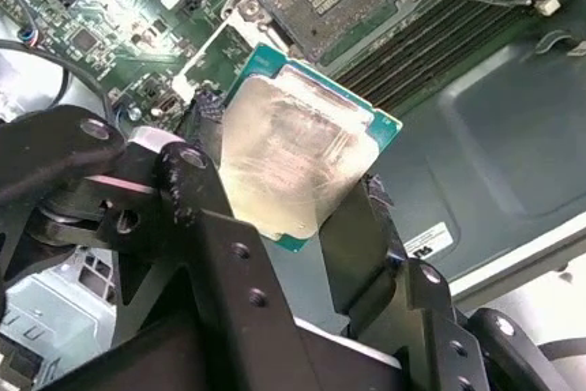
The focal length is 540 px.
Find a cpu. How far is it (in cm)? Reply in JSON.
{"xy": [297, 151], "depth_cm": 14.5}
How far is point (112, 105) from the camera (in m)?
0.34
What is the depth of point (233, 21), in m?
0.30
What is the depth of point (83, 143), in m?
0.10
